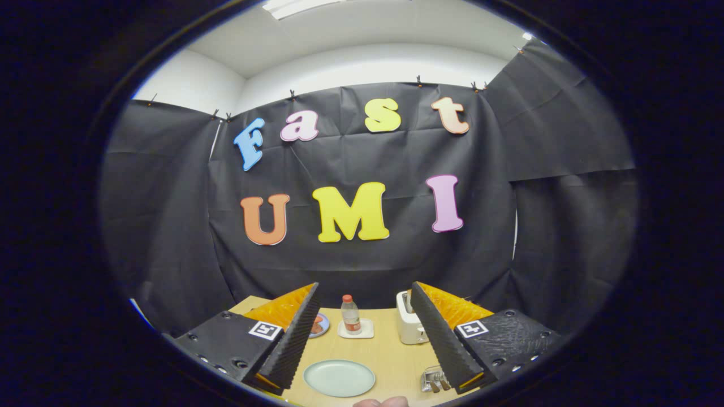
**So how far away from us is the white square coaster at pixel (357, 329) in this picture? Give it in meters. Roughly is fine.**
0.52 m

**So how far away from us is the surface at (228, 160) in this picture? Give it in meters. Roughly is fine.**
0.91 m

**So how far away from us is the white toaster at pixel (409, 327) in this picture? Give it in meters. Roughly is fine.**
0.41 m

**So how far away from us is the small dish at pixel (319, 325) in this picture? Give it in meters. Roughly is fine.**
0.58 m

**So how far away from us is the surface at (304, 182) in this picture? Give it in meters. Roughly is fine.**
0.91 m

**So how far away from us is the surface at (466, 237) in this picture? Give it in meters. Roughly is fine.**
0.83 m

